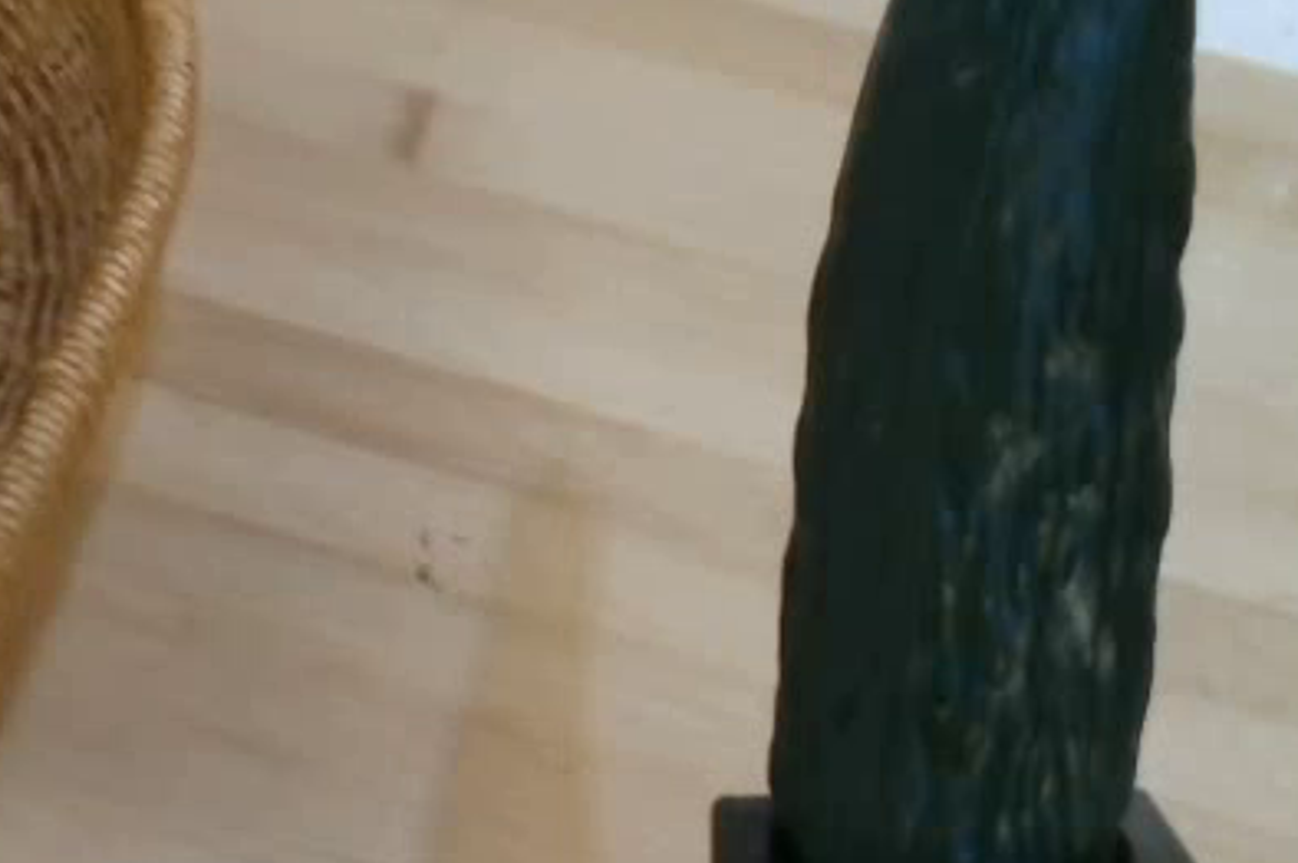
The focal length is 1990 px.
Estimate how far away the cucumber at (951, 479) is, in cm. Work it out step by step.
Real span ~ 3.0 cm
Opposite edges: (796, 464), (1170, 501)
Span in the image = sqrt((1170 - 796)**2 + (501 - 464)**2) = 376 px
Depth = focal length * real span / span in the image = 1990 * 3.0 / 376 = 15.9 cm
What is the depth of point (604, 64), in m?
0.48
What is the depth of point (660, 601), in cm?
42.3
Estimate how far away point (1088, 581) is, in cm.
15.5
